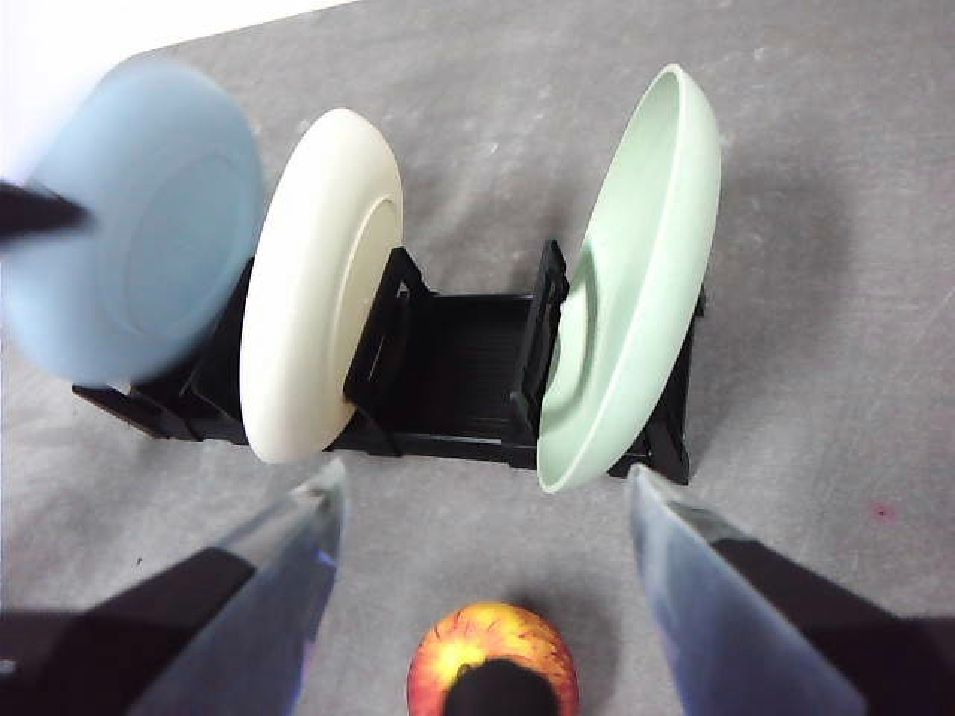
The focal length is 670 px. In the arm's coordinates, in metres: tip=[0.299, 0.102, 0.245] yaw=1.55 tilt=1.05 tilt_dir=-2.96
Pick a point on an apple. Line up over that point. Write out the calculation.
Apple: pixel (488, 633)
Where the gripper would land: (651, 703)
Gap right in the picture ≈ -0.057 m
Gap up in the picture ≈ 0.020 m
Picture right, in the arm's axes = (cos(yaw), sin(yaw)) = (cos(1.55), sin(1.55)) = (0.021, 1.000)
Picture up, in the arm's axes = (-sin(yaw), cos(yaw)) = (-1.000, 0.021)
Move = gap right * picture right + gap up * picture up = -0.057 * (0.021, 1.000) + 0.020 * (-1.000, 0.021) = (-0.021, -0.057) m
Target = tip + move = (0.299, 0.102) + (-0.021, -0.057) = (0.278, 0.045) m
Distance to move = sqrt((-0.021)^2 + (-0.057)^2) = 0.061 m
Already lined up (within 0.02 m)? 0.061 >= 0.02, so no
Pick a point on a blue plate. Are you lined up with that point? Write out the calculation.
Blue plate: pixel (111, 297)
Where the gripper would land: (651, 703)
Gap right in the picture ≈ -0.228 m
Gap up in the picture ≈ 0.174 m
Picture right, in the arm's axes = (cos(yaw), sin(yaw)) = (cos(1.55), sin(1.55)) = (0.021, 1.000)
Picture up, in the arm's axes = (-sin(yaw), cos(yaw)) = (-1.000, 0.021)
Move = gap right * picture right + gap up * picture up = -0.228 * (0.021, 1.000) + 0.174 * (-1.000, 0.021) = (-0.179, -0.224) m
Target = tip + move = (0.299, 0.102) + (-0.179, -0.224) = (0.120, -0.122) m
Distance to move = sqrt((-0.179)^2 + (-0.224)^2) = 0.287 m
Lined up (within 0.02 m)? 0.287 >= 0.02, so no
